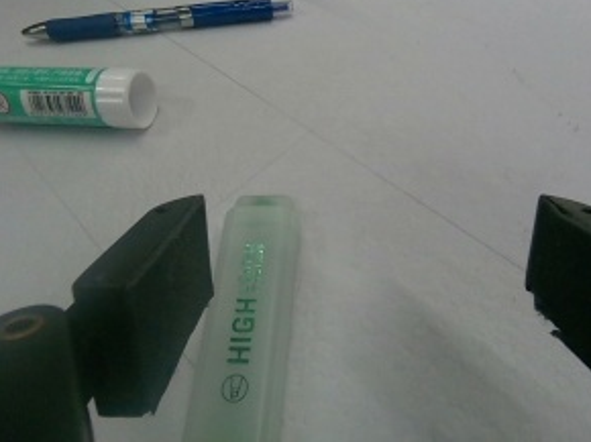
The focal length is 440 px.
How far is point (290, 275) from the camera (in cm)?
13.9
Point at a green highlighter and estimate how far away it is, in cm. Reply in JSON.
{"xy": [239, 385], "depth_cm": 11.4}
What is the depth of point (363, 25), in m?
0.231
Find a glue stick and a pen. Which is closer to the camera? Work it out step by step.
Glue stick: at (74, 96), depth ≈ 18.0 cm
Pen: at (109, 25), depth ≈ 23.7 cm
Comparison: 18.0 < 23.7
Closer to the camera: glue stick
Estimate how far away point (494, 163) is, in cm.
17.0
